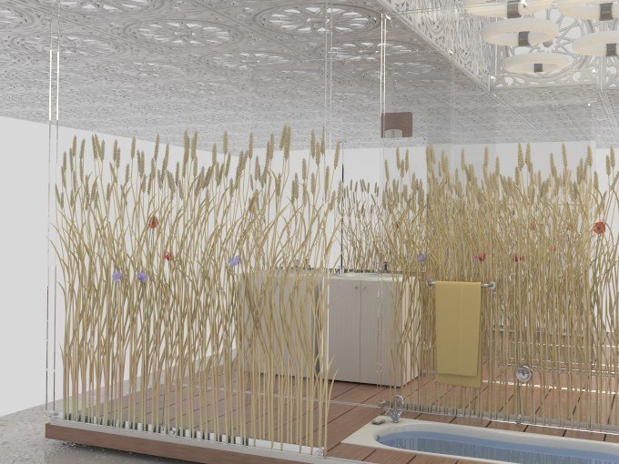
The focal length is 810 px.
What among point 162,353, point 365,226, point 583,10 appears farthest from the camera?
point 365,226

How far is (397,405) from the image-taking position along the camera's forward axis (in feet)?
16.3

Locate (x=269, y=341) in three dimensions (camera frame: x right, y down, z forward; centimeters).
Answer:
(-21, 58, 428)

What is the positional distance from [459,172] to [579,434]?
172cm

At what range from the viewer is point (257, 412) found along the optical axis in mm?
4307

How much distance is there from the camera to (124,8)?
4.63 meters

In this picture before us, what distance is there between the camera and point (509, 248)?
503 cm

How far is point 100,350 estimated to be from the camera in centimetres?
470

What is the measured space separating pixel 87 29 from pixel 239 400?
2.34 metres

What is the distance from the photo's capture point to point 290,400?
167 inches

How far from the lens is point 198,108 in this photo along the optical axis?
444 cm

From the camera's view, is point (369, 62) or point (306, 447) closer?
point (306, 447)

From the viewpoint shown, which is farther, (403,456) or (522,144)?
(522,144)

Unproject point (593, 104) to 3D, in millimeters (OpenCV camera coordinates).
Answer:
(1673, -756, 4835)

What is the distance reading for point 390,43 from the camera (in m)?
5.31

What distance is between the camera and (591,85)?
4840 mm

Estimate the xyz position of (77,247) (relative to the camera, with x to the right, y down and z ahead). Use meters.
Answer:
(-1.38, 0.09, 4.76)

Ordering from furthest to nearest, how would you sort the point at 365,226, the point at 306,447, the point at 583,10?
the point at 365,226 → the point at 583,10 → the point at 306,447

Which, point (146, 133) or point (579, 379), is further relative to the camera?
point (579, 379)

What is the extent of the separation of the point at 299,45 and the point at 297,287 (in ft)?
4.14

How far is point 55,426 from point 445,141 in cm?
299

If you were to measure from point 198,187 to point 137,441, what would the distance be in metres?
1.51

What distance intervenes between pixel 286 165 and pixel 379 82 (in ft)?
8.73
